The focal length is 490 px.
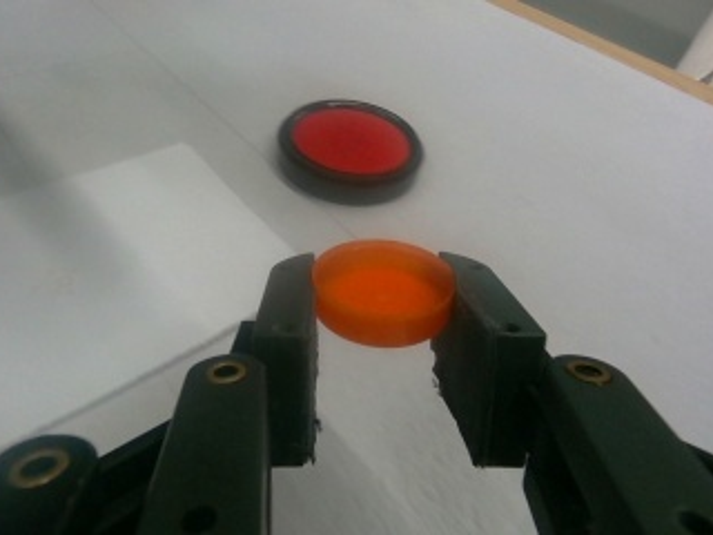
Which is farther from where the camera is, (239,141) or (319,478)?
(239,141)

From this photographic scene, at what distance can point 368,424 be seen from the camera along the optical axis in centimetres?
14.6

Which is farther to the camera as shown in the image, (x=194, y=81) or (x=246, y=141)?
(x=194, y=81)

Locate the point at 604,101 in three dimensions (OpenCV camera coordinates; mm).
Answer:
(161, -108, 322)

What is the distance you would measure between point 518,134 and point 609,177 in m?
0.053

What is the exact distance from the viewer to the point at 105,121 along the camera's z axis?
0.748 feet

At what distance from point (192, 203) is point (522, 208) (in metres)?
0.149

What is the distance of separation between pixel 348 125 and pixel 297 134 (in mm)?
27

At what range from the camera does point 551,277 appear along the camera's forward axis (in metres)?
0.202

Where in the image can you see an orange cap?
(382,293)

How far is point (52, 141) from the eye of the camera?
0.212 meters

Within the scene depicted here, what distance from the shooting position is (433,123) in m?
0.271

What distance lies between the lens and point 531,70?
1.111 feet

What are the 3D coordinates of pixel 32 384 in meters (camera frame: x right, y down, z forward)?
(-0.096, 0.035, 0.138)

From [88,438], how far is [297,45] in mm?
266

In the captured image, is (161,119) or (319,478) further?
(161,119)

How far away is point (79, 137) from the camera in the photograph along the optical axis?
0.710 ft

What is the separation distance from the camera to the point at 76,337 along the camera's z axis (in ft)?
0.491
